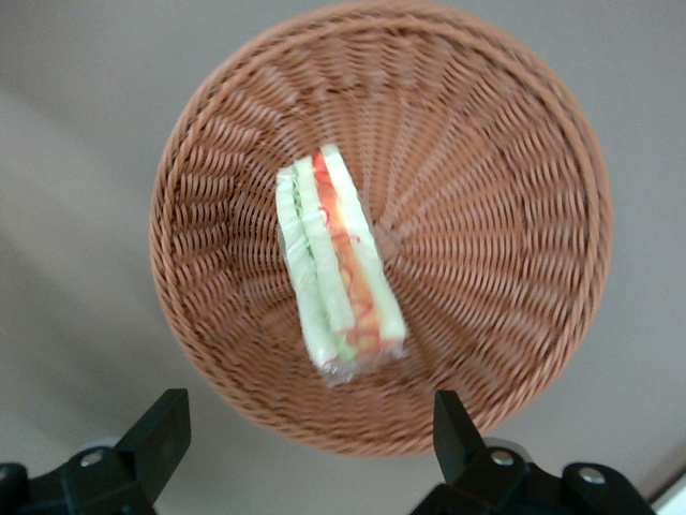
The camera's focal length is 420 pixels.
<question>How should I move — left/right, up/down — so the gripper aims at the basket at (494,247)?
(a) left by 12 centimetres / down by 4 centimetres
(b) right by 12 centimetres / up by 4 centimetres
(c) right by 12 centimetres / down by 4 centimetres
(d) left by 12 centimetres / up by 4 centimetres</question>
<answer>b</answer>
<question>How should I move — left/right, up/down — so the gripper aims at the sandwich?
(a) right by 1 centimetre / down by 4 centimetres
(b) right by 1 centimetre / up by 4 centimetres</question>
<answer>b</answer>
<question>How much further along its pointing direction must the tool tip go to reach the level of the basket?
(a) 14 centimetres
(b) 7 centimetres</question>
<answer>a</answer>
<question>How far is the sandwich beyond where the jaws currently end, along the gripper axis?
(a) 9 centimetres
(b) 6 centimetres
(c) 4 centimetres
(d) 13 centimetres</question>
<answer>b</answer>
